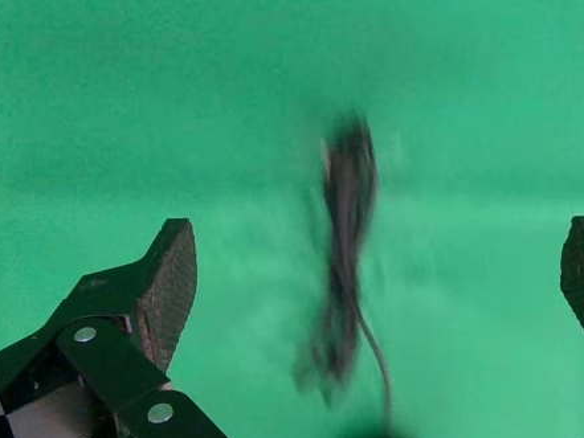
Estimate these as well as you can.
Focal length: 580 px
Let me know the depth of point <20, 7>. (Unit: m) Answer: Roughly 0.239 metres
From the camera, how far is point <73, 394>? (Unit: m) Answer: Roughly 0.099 metres
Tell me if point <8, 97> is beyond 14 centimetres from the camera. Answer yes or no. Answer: Yes
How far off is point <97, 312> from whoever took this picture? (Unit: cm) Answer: Roughly 10.9 centimetres
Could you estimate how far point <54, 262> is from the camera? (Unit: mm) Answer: Roughly 259 millimetres
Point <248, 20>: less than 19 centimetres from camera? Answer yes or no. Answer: No
